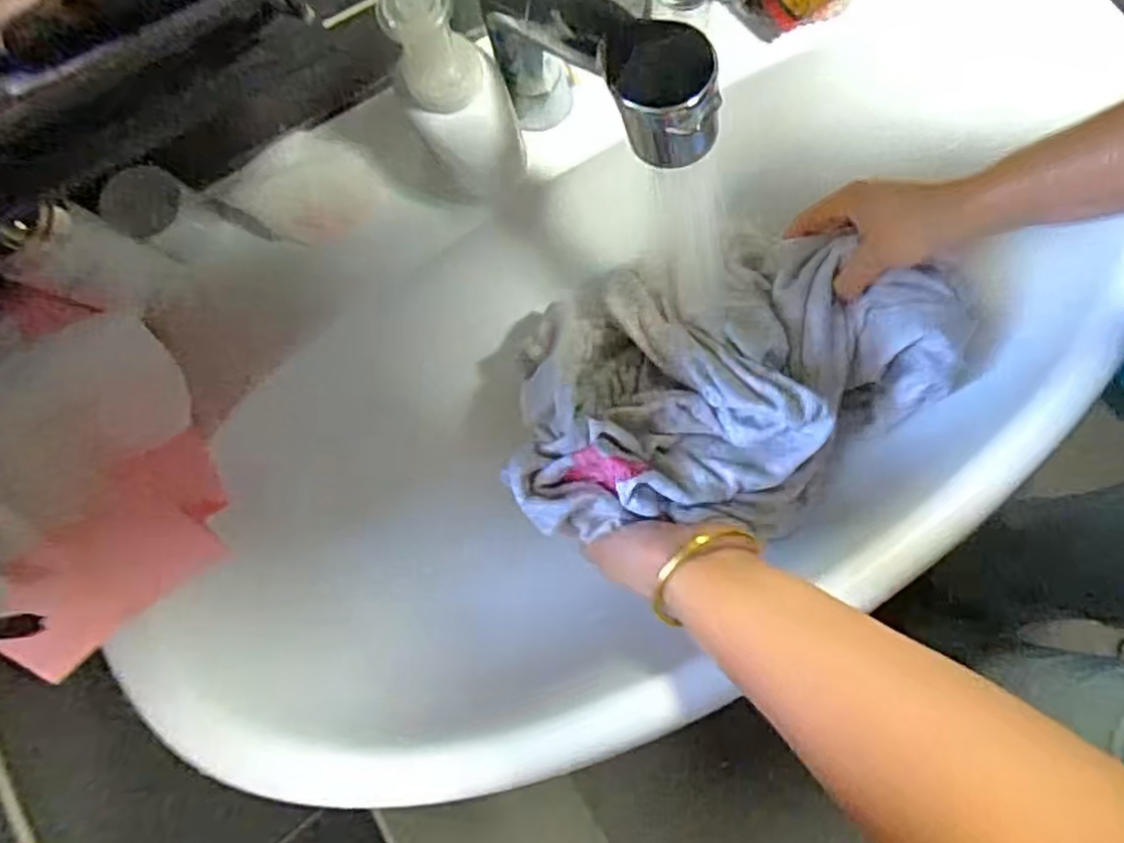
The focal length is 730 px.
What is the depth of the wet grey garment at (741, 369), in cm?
50.0
